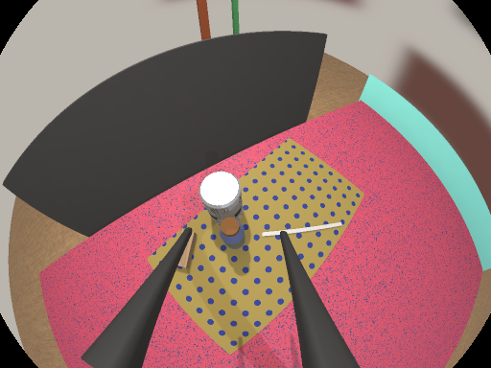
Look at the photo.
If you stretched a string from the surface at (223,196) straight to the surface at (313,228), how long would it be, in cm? 21.5
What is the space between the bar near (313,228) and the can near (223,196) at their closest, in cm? 5.7
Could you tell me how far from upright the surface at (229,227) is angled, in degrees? 90
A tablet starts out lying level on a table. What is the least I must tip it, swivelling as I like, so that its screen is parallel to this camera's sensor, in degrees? 30
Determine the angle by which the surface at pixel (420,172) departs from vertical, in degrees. 90
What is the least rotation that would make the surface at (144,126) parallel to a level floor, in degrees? 90
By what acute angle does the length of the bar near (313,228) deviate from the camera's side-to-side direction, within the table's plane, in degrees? 4
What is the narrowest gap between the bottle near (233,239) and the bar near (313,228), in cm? 3.7
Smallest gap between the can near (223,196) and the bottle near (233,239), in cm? 0.9
